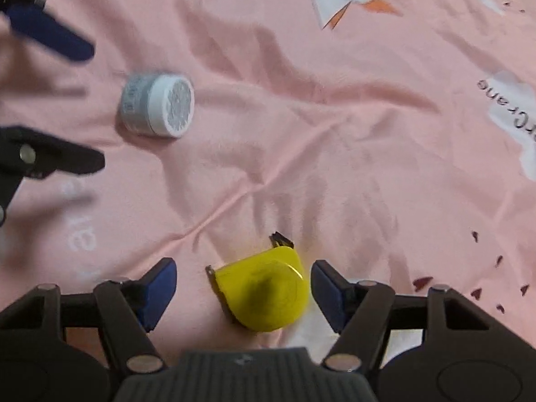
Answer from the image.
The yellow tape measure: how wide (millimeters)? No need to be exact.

52

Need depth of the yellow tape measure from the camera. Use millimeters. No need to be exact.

193

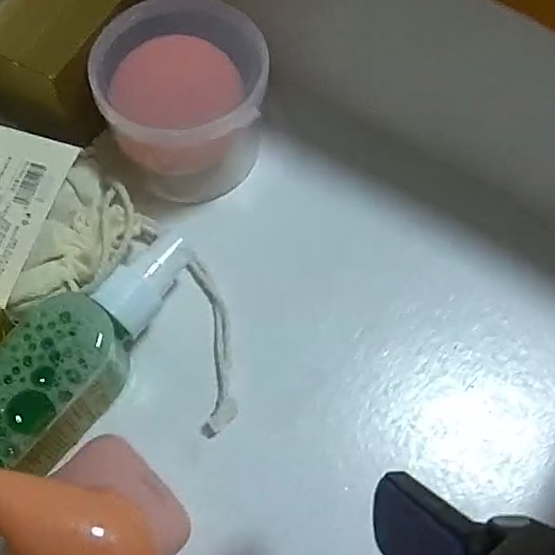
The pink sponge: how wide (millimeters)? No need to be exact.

44

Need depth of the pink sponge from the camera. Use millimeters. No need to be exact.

236

